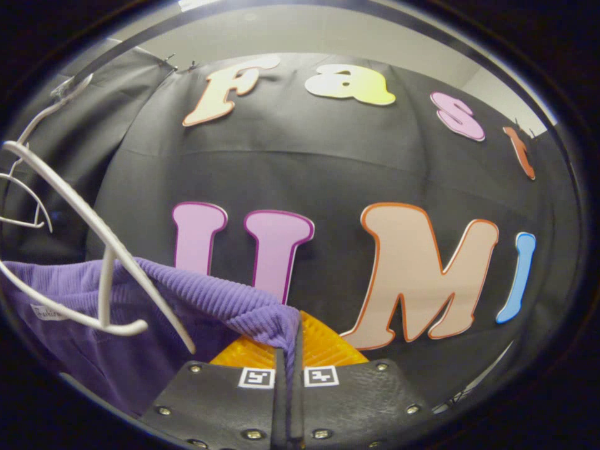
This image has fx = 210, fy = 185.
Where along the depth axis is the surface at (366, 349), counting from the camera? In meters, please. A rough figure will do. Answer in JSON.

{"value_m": 0.29}

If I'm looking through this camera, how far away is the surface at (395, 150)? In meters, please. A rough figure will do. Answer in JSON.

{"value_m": 0.34}

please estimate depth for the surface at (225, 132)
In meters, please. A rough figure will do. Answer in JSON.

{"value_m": 0.39}

